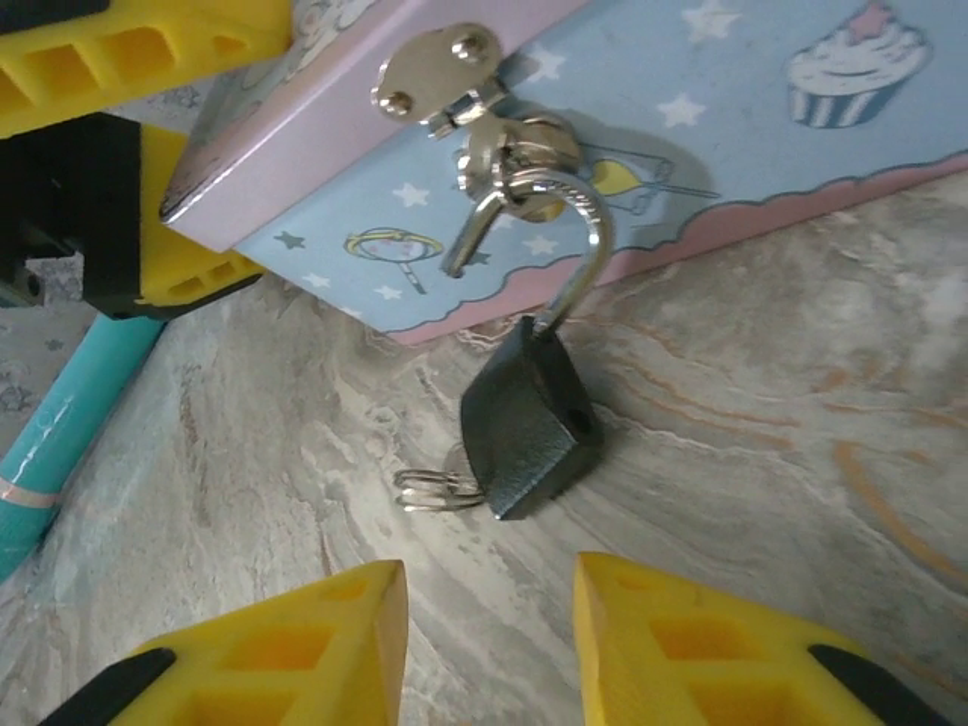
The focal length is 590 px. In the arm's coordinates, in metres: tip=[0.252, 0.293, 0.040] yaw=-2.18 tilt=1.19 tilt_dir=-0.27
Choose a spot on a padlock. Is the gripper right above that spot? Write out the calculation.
Padlock: pixel (522, 425)
Spot straight below the gripper: (578, 611)
Error right in the image ≈ 0.003 m
Error up in the image ≈ 0.030 m
Image right, in the arm's axes = (cos(yaw), sin(yaw)) = (cos(-2.18), sin(-2.18)) = (-0.572, -0.820)
Image up, in the arm's axes = (-sin(yaw), cos(yaw)) = (0.820, -0.572)
Move = error right * image right + error up * image up = 0.003 * (-0.572, -0.820) + 0.030 * (0.820, -0.572) = (0.023, -0.020) m
Goal = tip + move = (0.252, 0.293) + (0.023, -0.020) = (0.275, 0.273) m
Distance to move = sqrt(0.023^2 + (-0.020)^2) = 0.030 m
Lined up (within 0.02 m)? 0.030 >= 0.02, so no
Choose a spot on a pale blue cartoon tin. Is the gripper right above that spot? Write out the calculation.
Pale blue cartoon tin: pixel (726, 136)
Spot straight below the gripper: (578, 611)
Error right in the image ≈ 0.056 m
Error up in the image ≈ 0.059 m
Image right, in the arm's axes = (cos(yaw), sin(yaw)) = (cos(-2.18), sin(-2.18)) = (-0.572, -0.820)
Image up, in the arm's axes = (-sin(yaw), cos(yaw)) = (0.820, -0.572)
Move = error right * image right + error up * image up = 0.056 * (-0.572, -0.820) + 0.059 * (0.820, -0.572) = (0.016, -0.080) m
Goal = tip + move = (0.252, 0.293) + (0.016, -0.080) = (0.268, 0.213) m
Distance to move = sqrt(0.016^2 + (-0.080)^2) = 0.082 m
Lined up (within 0.02 m)? 0.082 >= 0.02, so no
